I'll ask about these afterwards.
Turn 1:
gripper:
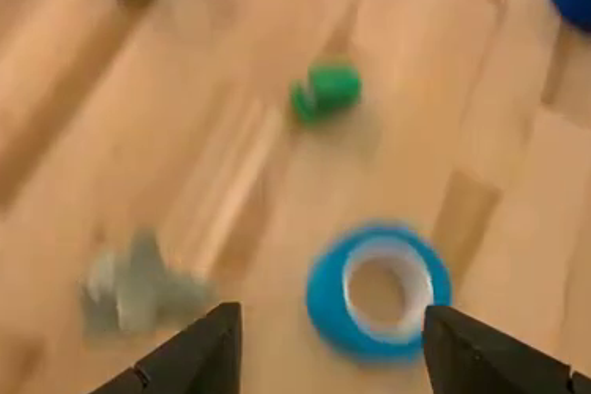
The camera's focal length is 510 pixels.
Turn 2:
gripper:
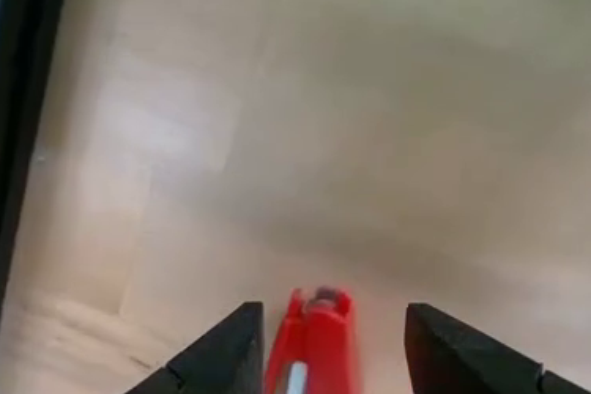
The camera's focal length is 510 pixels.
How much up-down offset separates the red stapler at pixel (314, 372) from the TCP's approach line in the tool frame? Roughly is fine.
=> Down 14 millimetres
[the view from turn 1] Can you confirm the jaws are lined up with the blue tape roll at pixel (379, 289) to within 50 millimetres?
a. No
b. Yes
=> a. No
